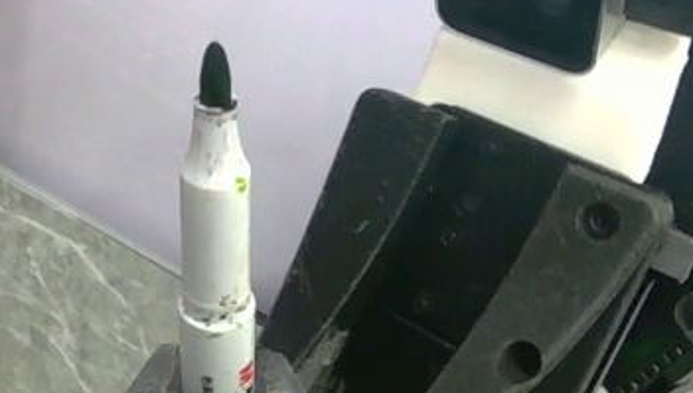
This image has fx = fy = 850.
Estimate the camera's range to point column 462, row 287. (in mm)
201mm
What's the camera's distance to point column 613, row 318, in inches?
7.2in
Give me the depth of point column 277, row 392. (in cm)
11.4cm
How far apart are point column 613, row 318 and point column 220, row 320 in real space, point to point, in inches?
4.2in
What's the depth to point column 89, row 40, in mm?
695mm
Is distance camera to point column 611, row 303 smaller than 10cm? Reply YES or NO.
NO
